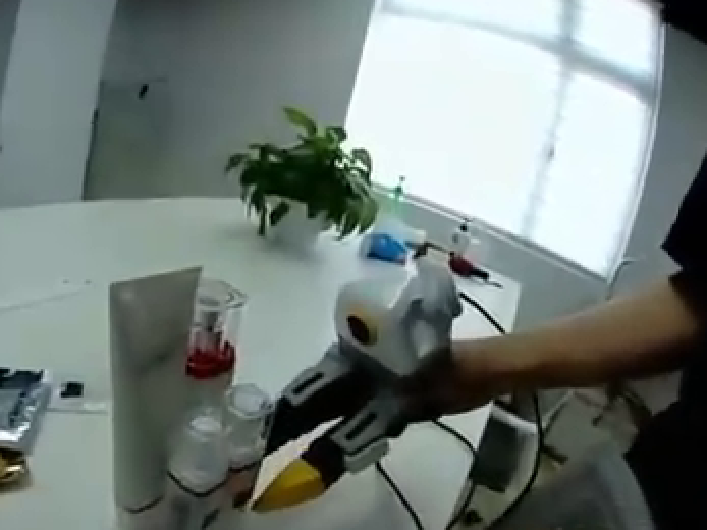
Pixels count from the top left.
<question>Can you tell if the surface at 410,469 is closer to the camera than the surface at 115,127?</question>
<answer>Yes.</answer>
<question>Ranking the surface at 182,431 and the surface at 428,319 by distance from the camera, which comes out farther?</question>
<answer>The surface at 428,319.</answer>
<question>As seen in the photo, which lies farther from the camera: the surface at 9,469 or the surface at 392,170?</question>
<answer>The surface at 392,170.</answer>
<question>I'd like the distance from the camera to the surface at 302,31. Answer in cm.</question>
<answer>263.4 centimeters.</answer>
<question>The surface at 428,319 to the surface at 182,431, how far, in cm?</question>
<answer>17.0 centimeters.</answer>
